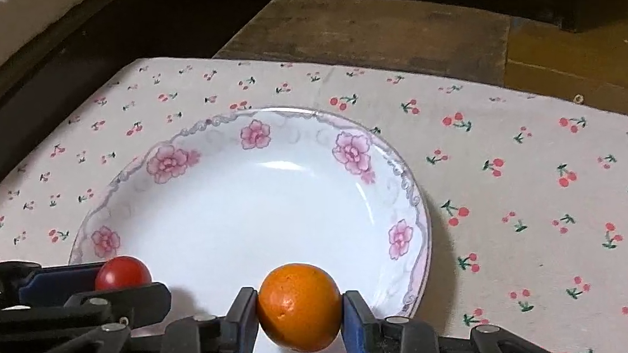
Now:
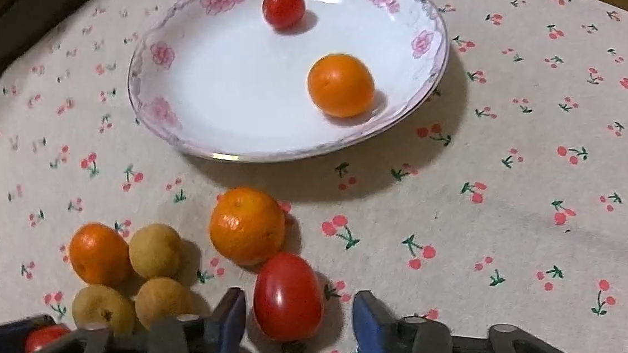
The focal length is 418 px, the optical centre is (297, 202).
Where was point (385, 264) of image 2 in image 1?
out of view
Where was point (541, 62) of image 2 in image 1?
[548, 227]
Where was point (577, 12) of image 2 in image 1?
[592, 139]
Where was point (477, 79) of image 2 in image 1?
[470, 266]
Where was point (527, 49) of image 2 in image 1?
[532, 209]
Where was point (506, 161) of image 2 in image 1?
out of view
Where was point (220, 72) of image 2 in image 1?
[170, 265]
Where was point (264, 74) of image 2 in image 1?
[217, 271]
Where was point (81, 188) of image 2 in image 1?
out of view
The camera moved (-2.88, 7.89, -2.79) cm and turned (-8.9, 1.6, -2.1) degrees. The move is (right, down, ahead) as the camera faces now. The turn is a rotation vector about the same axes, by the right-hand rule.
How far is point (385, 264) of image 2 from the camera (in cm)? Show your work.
Same point in image 1: out of view, so can't triangulate
Estimated depth ≈ 17.9 cm
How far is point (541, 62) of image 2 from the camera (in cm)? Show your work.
Same point in image 1: (548, 227)
Lens distortion: too large to triangulate
Estimated depth ≈ 22.7 cm
